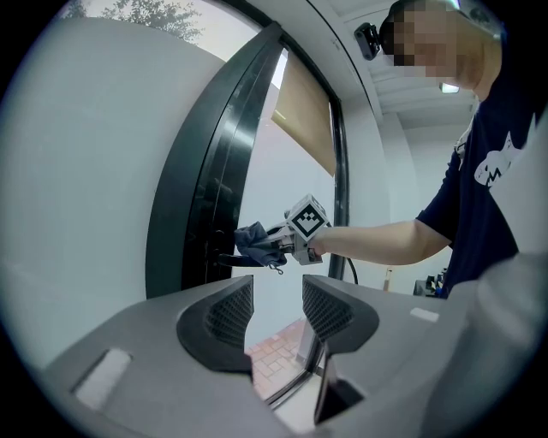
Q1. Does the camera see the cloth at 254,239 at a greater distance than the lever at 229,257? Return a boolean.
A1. true

